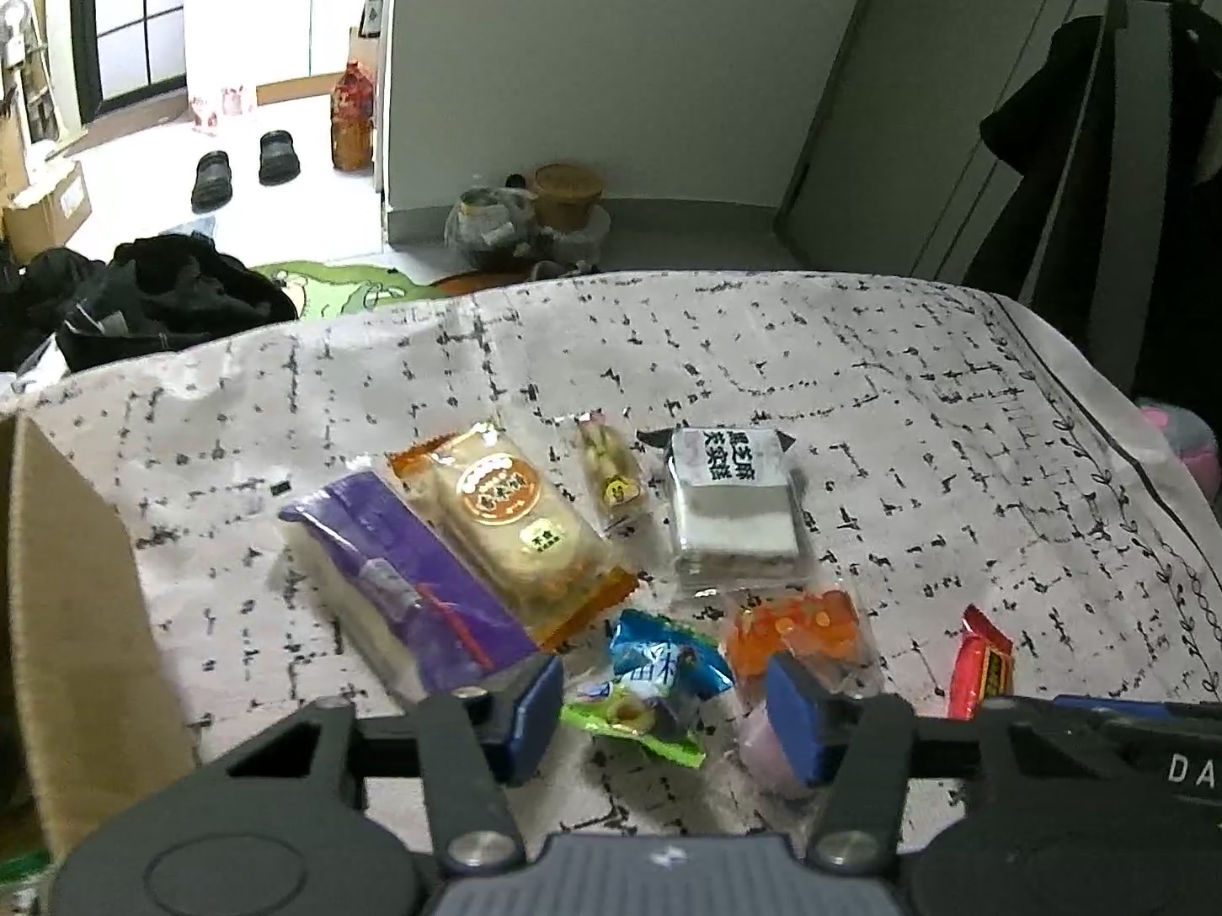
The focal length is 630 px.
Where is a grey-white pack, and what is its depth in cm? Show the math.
Position in the image: (733, 503)
Edges: (713, 426), (741, 587)
Span in pixels = √((741 - 713)² + (587 - 426)²) = 163 px
Physical span ≈ 6.8 cm
Distance = focal length · physical span / span in pixels = 630 · 6.8 / 163 = 26.3 cm
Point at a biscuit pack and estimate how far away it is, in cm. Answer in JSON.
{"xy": [514, 519], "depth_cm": 22.3}
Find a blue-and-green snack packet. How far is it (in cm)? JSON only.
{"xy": [658, 688], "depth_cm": 19.0}
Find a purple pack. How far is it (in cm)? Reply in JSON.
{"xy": [405, 578], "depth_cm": 19.1}
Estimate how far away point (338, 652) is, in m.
0.200
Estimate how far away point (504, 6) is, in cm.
79.3
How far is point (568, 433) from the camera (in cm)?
27.8
